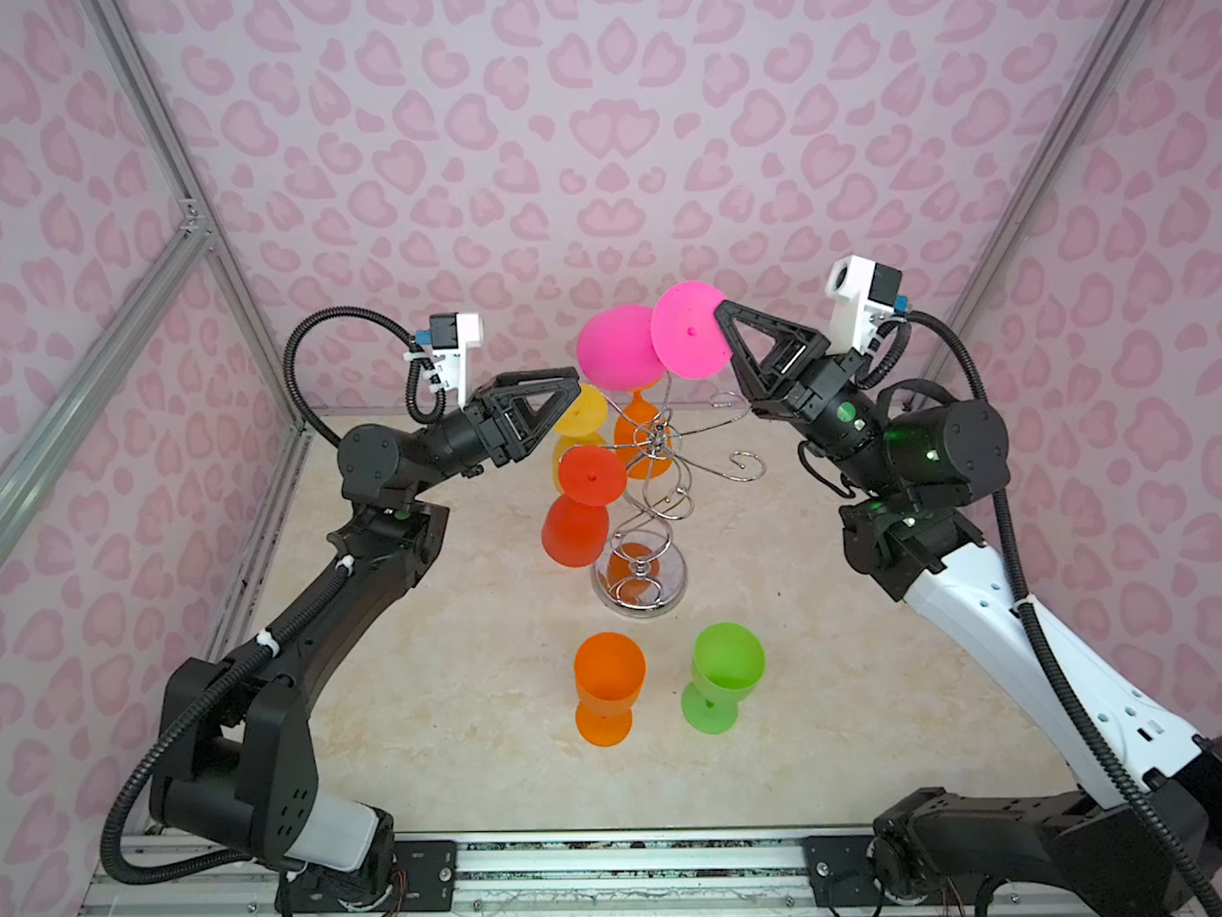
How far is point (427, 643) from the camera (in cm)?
93.9
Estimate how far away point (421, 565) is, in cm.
62.8
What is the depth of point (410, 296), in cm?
107.9
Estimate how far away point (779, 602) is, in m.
0.979
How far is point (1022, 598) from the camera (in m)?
0.462
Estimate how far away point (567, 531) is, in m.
0.816
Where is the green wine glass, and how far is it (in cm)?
(728, 661), 79.8 cm
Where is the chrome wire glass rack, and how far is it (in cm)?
(641, 574), 98.6 cm
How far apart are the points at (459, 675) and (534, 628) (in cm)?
12.3
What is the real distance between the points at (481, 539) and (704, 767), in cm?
46.6
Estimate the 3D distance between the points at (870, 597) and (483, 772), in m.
0.615
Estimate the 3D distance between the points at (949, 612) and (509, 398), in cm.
39.1
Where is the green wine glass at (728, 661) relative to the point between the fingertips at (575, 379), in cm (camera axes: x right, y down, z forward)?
18.8, 32.3, 17.6
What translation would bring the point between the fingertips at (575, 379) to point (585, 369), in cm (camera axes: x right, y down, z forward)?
1.0, -1.5, 3.2
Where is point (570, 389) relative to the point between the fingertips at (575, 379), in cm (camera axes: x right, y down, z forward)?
-0.5, 1.3, -3.6
